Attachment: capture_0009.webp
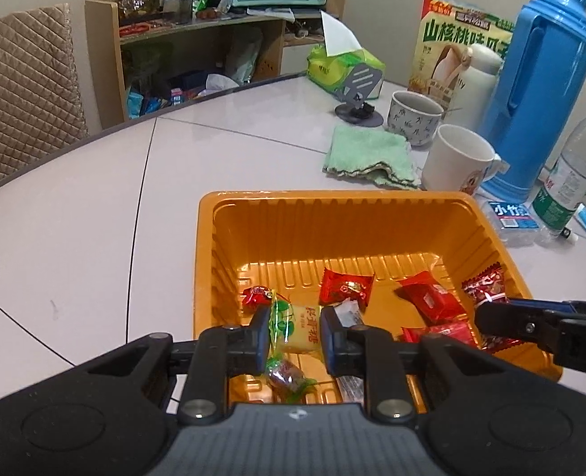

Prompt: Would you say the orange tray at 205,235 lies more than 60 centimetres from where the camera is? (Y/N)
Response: N

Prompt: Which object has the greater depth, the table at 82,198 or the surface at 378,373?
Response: The table at 82,198

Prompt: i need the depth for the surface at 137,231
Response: 32.4 centimetres

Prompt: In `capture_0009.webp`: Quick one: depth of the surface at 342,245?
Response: 31.9 centimetres

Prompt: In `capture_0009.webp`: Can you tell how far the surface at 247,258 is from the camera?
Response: 30.8 centimetres

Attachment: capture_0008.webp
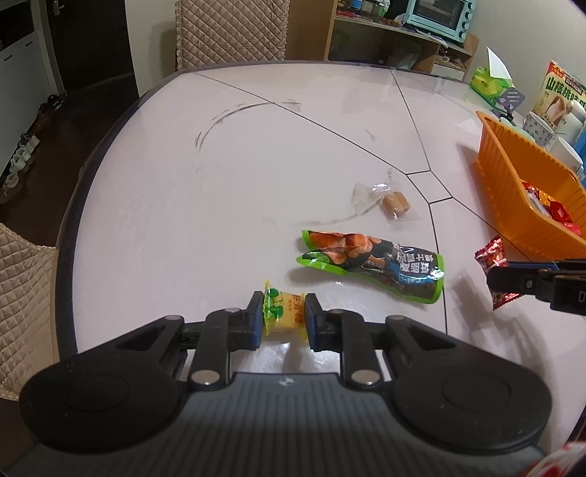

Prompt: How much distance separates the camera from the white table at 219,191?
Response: 23.9 centimetres

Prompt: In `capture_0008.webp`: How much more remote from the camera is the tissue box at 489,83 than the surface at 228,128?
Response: 22.3 centimetres

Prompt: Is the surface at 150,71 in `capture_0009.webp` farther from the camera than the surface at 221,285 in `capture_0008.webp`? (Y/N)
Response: Y

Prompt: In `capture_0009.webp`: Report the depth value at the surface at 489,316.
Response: 15.7 centimetres

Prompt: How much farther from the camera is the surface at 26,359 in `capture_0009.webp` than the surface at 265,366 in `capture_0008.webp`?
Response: 5.2 centimetres

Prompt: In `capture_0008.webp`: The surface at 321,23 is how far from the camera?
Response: 78.8 centimetres

